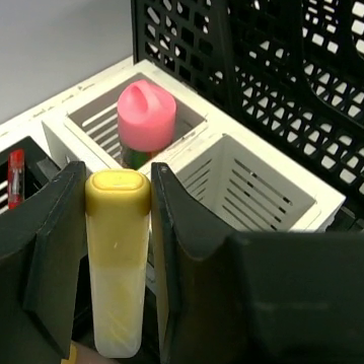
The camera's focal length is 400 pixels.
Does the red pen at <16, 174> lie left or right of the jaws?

Left

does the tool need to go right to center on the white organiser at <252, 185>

Yes

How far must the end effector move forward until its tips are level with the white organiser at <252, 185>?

6.9 centimetres

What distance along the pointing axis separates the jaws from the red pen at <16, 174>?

6.1 centimetres

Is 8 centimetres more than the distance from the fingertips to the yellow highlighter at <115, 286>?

Yes

